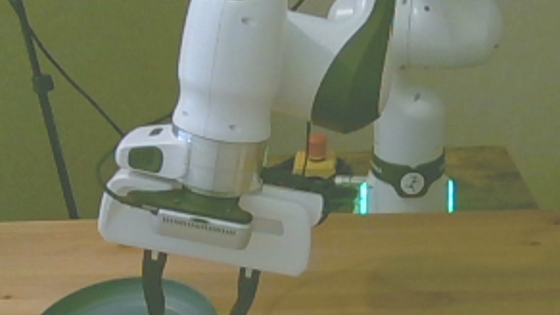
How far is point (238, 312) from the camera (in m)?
0.734
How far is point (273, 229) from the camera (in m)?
0.688
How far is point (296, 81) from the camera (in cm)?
67.0
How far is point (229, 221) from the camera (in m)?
0.687
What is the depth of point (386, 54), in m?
0.673
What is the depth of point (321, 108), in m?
0.678
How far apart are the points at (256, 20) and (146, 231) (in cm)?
22.0
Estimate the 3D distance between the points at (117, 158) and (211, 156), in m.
0.086
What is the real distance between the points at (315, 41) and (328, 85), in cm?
4.1
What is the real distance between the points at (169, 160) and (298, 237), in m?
0.136
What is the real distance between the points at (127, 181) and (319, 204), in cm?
17.4
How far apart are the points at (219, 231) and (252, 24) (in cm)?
19.1
